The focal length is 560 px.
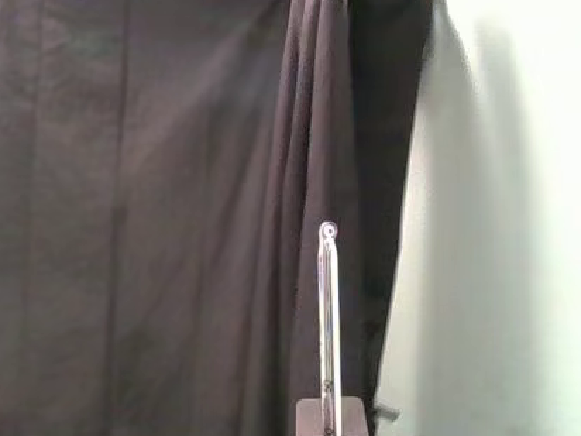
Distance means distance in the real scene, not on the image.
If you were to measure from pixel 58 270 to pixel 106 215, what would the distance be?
0.154 metres

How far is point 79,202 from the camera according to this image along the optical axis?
4.013ft

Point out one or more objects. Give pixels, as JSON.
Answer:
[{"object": "rod", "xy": [326, 346]}]

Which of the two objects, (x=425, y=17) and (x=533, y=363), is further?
(x=425, y=17)

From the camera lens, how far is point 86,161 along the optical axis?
4.061 feet

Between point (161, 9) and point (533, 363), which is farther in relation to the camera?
point (161, 9)

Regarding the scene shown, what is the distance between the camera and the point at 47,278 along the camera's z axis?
1.194m

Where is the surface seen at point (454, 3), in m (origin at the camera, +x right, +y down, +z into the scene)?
(0.384, -0.501, 1.285)

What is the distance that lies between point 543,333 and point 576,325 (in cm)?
7.3

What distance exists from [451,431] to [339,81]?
2.430 ft

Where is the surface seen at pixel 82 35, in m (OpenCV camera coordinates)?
(-0.481, -0.422, 1.283)

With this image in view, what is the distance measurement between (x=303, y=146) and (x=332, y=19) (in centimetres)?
26.0

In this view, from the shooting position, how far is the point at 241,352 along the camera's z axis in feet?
3.831

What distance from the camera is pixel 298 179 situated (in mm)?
1073

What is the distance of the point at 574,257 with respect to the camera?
0.867m

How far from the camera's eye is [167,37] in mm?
1303

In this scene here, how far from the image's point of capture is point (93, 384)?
3.835 feet

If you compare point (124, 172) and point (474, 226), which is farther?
point (124, 172)
